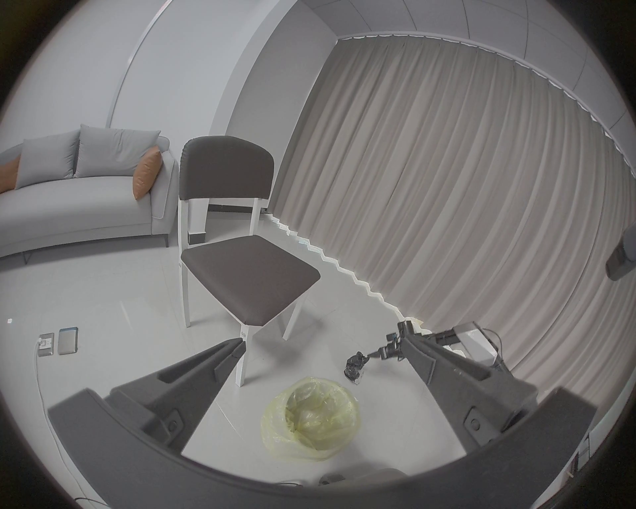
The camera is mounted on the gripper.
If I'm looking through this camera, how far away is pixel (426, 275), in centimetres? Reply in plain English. The camera sees pixel (426, 275) at a depth of 131.1cm.
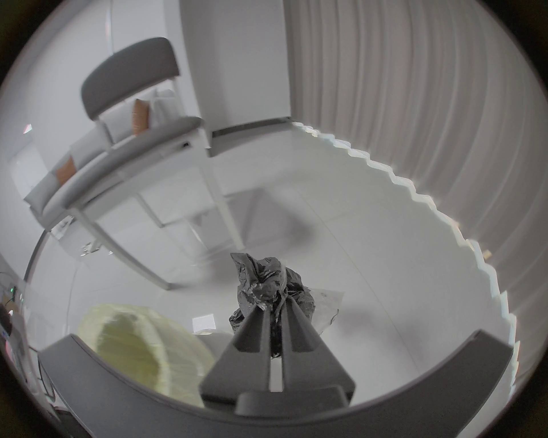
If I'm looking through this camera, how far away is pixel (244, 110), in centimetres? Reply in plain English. The camera sees pixel (244, 110) at a depth of 159.8cm.
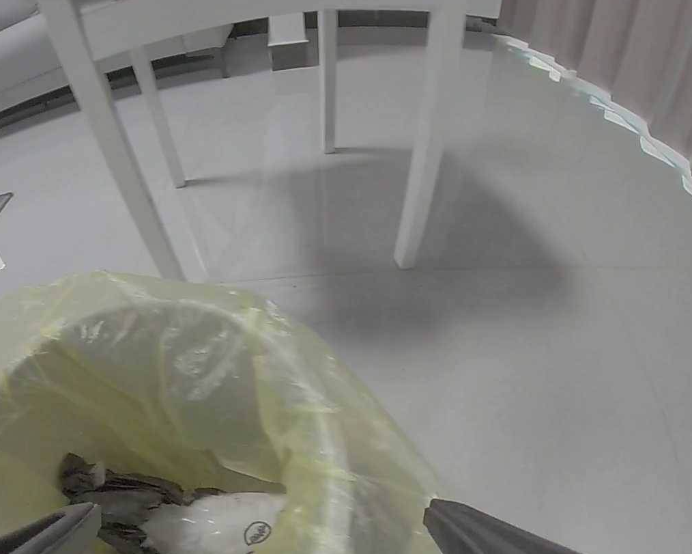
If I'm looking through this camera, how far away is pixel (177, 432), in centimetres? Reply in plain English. The camera sees pixel (177, 432) at a depth of 21.6cm.
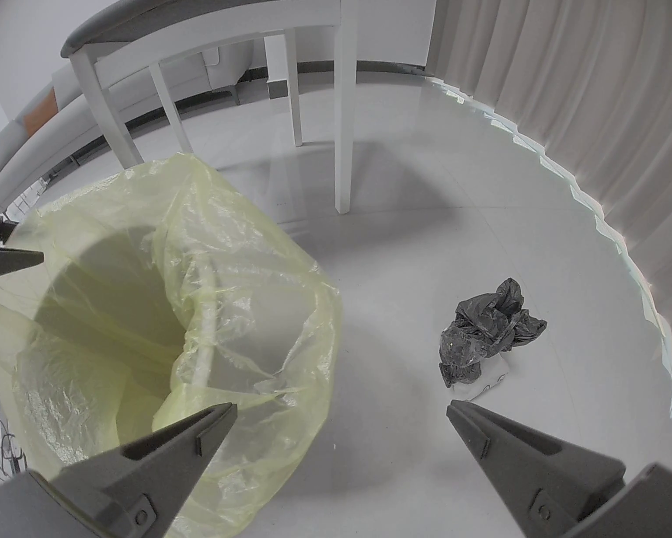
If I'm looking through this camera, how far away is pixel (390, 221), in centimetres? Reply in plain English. The camera sees pixel (390, 221) at a depth of 49.1cm.
